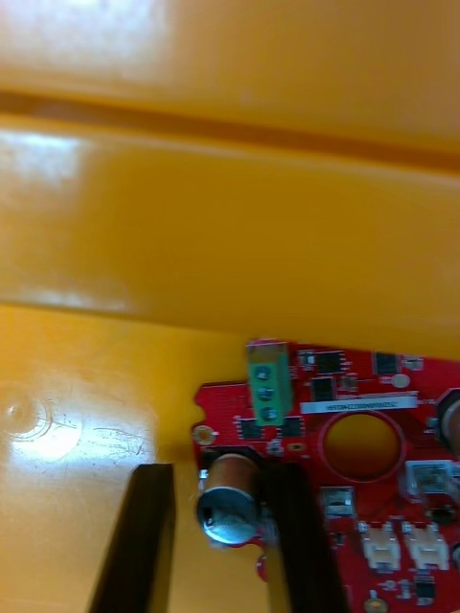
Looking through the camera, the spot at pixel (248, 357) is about 0.10m away.
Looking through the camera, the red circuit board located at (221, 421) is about 0.11m away.
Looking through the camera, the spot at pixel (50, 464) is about 0.12m away.
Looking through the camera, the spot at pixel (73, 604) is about 0.13m away.
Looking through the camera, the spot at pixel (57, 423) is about 0.11m away.
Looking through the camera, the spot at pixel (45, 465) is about 0.12m away.
